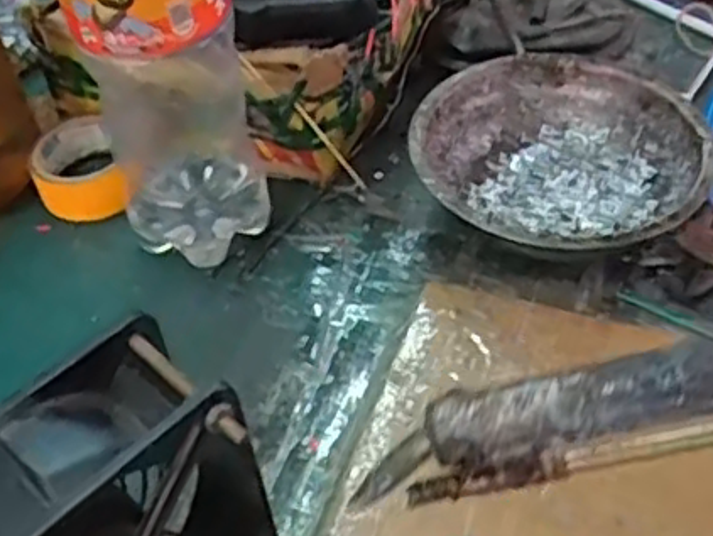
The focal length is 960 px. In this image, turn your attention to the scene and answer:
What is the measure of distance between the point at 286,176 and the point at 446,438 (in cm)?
31.2

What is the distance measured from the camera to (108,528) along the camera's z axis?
0.832ft

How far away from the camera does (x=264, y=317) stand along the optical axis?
16.05 inches

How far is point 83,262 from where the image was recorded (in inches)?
17.17

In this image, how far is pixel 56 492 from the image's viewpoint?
0.224 m

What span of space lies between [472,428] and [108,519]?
0.125m

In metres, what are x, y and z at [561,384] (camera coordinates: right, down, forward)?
(0.036, 0.020, 0.168)

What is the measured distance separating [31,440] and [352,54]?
24.7 centimetres

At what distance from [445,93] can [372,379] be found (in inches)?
5.54

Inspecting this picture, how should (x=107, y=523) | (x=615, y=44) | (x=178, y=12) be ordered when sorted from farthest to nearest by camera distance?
(x=615, y=44) > (x=178, y=12) > (x=107, y=523)

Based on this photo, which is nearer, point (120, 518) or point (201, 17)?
point (120, 518)

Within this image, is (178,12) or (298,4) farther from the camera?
(298,4)

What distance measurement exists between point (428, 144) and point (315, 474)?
0.154 metres

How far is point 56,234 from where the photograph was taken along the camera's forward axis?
17.82 inches

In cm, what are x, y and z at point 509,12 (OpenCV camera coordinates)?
(8.6, -14.3, 52.3)

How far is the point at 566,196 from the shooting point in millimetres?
428

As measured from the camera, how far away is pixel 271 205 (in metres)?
0.448

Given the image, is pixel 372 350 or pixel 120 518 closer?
pixel 120 518

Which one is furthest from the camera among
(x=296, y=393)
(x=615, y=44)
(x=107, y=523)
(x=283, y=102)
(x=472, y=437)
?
(x=615, y=44)

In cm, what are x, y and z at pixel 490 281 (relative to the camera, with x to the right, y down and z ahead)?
(5.7, 0.5, 40.9)

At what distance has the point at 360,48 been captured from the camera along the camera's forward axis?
428 millimetres

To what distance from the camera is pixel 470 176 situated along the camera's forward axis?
17.75 inches

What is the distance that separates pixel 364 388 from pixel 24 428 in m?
0.164
